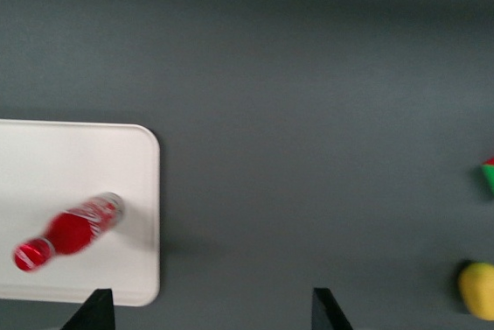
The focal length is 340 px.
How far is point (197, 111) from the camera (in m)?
0.47
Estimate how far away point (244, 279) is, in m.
0.50
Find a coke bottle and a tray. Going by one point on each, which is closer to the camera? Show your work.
Coke bottle: pixel (80, 224), depth ≈ 37.0 cm
Tray: pixel (17, 172), depth ≈ 48.5 cm
Comparison: 37.0 < 48.5
Answer: coke bottle
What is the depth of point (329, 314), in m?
0.11
